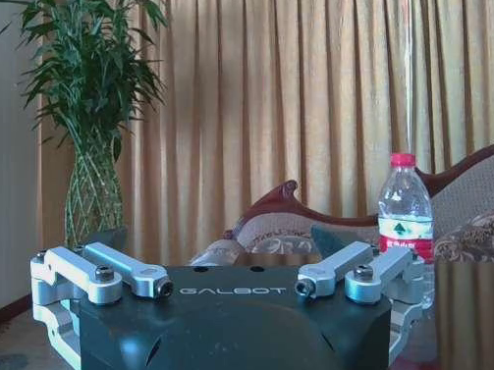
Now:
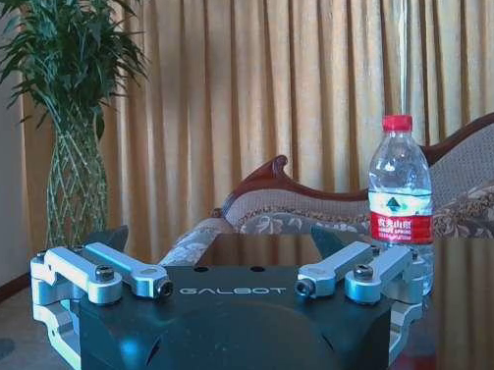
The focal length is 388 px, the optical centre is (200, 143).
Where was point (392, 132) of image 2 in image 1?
[398, 167]
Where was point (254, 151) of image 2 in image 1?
[264, 176]
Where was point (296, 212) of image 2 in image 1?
[305, 235]
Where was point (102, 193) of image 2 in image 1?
[118, 213]
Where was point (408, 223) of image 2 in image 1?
[412, 245]
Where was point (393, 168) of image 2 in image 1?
[399, 198]
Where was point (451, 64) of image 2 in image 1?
[455, 95]
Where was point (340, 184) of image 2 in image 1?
[347, 209]
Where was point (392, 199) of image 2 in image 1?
[398, 225]
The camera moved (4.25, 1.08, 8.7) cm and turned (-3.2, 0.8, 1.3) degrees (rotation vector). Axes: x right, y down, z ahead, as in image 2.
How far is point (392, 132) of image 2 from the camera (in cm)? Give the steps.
In image 1: (398, 167)
Lens distortion: small
Without the rotation = (398, 167) rotated by (3.2, -0.8, -1.3) degrees = (391, 141)
Disparity in y = 141 - 132 = 9 px, too small to triangulate
Depth by eye ~ 45.0 cm
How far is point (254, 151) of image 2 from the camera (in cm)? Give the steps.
In image 1: (264, 176)
Lens distortion: small
Without the rotation = (264, 176) rotated by (3.2, -0.8, -1.3) degrees = (259, 153)
Disparity in x = 259 - 254 = 5 px, too small to triangulate
Depth by eye ~ 240.9 cm
